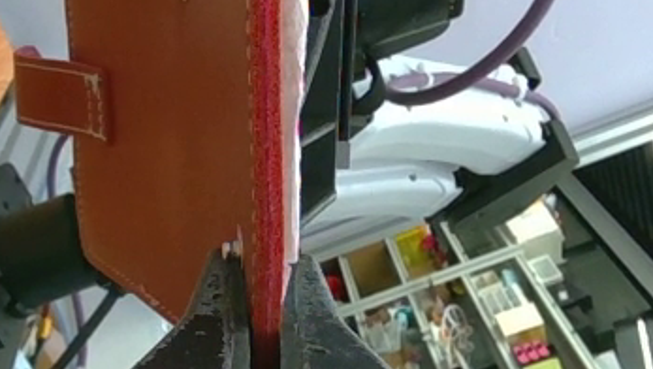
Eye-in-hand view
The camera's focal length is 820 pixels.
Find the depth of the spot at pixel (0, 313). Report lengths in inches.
Around 19.1 in.
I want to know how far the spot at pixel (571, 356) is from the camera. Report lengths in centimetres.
Maybe 441.3 cm.
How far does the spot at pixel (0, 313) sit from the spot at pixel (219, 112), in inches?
That's roughly 16.3 in.
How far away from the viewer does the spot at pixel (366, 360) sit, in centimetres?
9.5 cm.
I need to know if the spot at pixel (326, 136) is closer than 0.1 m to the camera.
No.
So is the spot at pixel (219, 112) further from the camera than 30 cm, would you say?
No.
